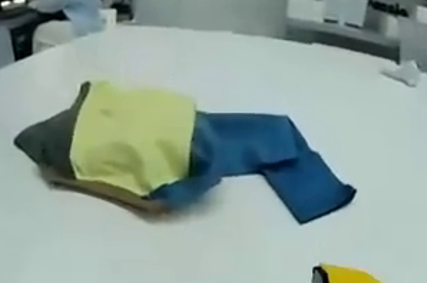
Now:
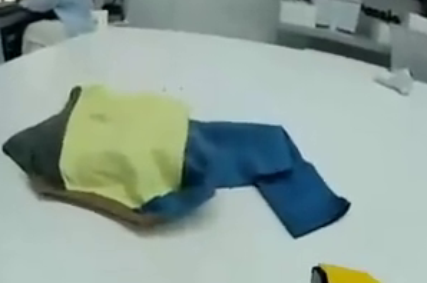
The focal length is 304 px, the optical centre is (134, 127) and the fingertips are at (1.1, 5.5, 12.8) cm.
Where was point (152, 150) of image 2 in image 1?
[159, 141]
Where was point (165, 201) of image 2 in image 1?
[173, 189]
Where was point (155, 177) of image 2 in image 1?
[162, 167]
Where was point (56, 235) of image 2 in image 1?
[66, 222]
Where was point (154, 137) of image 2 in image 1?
[160, 129]
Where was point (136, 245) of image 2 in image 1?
[144, 232]
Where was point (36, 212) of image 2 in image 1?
[46, 201]
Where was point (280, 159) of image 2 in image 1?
[285, 148]
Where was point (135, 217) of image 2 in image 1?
[144, 204]
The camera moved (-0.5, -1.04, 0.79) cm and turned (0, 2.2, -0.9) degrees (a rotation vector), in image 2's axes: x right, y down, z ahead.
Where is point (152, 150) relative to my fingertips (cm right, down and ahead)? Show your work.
In image 1: (159, 141)
Lens distortion: small
With the camera's turn undone = (159, 141) rotated by (0, -2.2, 0.9) degrees = (147, 141)
Disparity in y = 141 - 150 = -9 px, too small to triangulate
Depth ≈ 33.2 cm
Right of the camera = (x - centre x) * depth / focal length = (152 - 134) * 33.2 / 304 = 2.0 cm
Down from the camera = (y - centre y) * depth / focal length = (150 - 127) * 33.2 / 304 = 2.5 cm
Offset = (right, down, depth) - fingertips = (2.0, 2.5, 33.2) - (1.1, 5.5, 12.8) = (0.9, -3.0, 20.4) cm
Is that point where the fingertips would close? no
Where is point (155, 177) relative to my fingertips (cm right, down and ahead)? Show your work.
In image 1: (162, 167)
Lens distortion: too large to triangulate
Depth ≈ 31.7 cm
Right of the camera = (x - centre x) * depth / focal length = (155 - 134) * 31.7 / 304 = 2.2 cm
Down from the camera = (y - centre y) * depth / focal length = (177 - 127) * 31.7 / 304 = 5.2 cm
Offset = (right, down, depth) - fingertips = (2.2, 5.2, 31.7) - (1.1, 5.5, 12.8) = (1.1, -0.3, 18.9) cm
Is that point where the fingertips would close? no
